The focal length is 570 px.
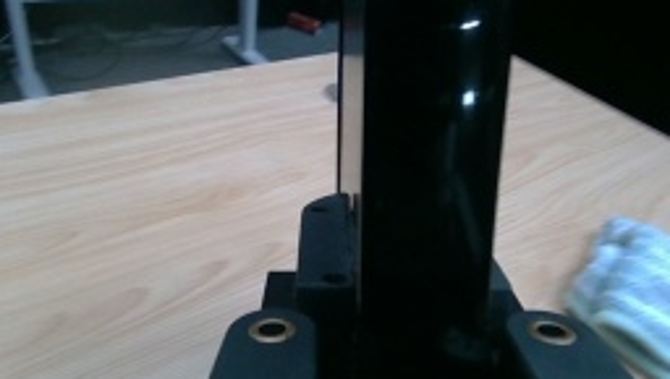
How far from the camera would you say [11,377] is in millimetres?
252

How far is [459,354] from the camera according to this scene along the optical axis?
0.067 meters

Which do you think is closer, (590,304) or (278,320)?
(278,320)

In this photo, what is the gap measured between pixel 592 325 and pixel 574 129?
28.0cm

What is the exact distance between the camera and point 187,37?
2.122 metres

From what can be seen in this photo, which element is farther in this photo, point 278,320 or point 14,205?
point 14,205

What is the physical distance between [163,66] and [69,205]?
5.427 feet

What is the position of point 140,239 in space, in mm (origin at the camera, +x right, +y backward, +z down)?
(-117, -338, 30)

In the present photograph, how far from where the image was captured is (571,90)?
622mm

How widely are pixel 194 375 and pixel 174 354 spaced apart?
16 mm

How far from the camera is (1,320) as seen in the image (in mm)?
276

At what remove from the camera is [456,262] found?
0.064 meters

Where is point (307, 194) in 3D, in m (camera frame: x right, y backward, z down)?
(-0.020, -0.399, 0.004)

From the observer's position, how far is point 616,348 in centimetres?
31.4

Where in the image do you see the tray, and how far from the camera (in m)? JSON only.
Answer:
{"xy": [430, 158], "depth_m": 0.062}

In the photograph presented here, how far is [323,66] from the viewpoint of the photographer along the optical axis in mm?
580

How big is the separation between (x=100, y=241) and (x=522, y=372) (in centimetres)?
30.9

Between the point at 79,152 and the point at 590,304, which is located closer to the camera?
the point at 590,304
